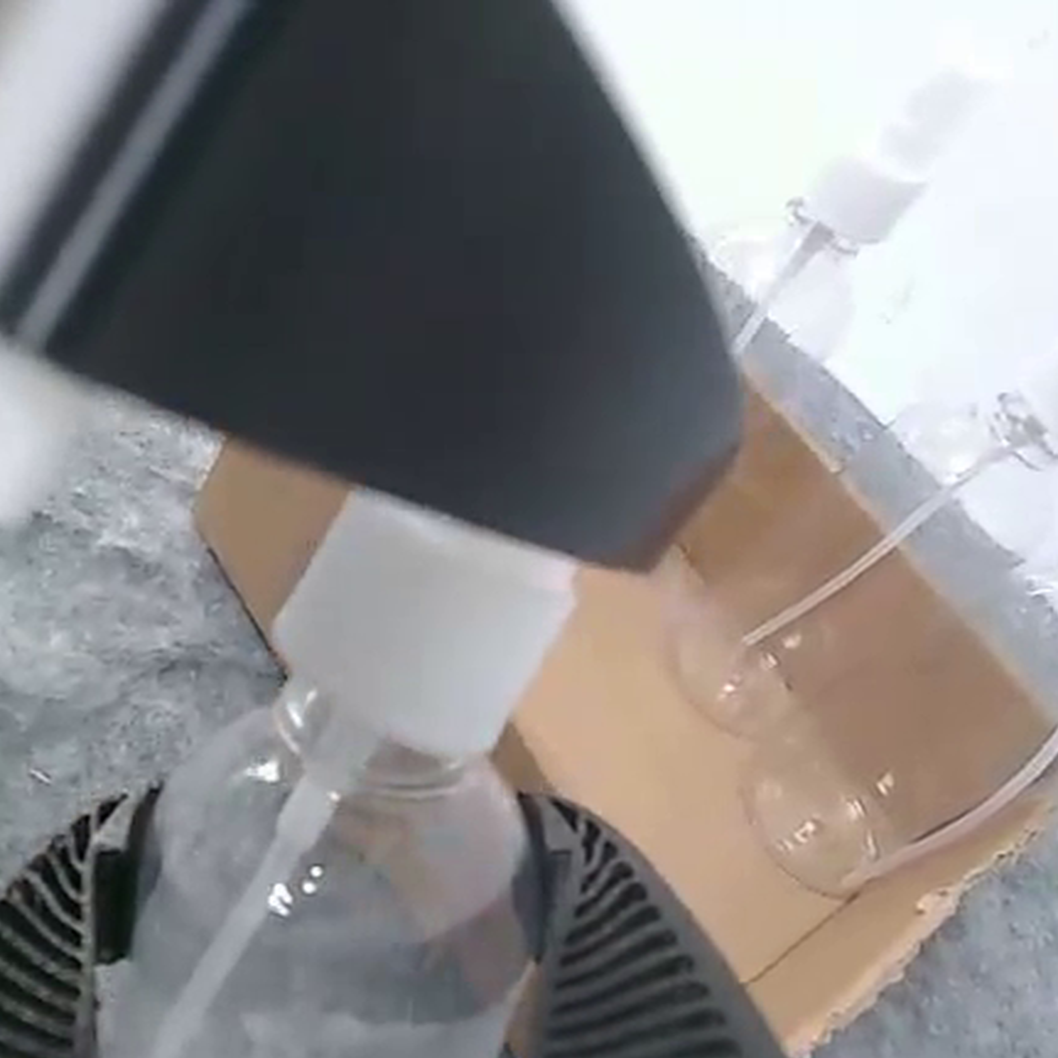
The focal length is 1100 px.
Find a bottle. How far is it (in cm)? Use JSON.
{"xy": [332, 951], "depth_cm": 10.7}
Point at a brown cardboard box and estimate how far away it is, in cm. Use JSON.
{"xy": [605, 735], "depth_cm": 28.2}
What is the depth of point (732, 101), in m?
0.463
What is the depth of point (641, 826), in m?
0.269
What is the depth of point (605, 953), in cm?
10.0
